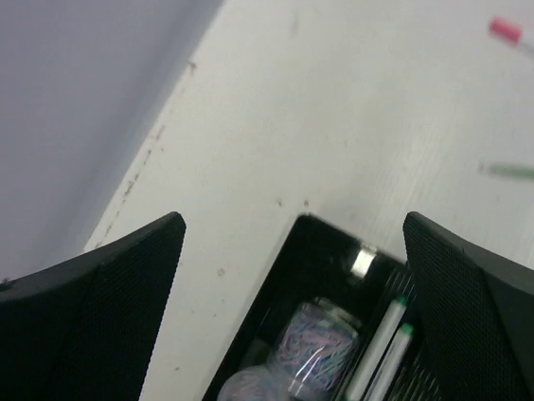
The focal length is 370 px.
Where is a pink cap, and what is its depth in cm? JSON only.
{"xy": [504, 28], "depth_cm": 37.0}
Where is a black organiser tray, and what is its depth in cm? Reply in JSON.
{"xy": [312, 265], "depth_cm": 31.2}
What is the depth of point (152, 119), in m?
0.429
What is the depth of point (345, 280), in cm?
30.6
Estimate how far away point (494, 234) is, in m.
0.323
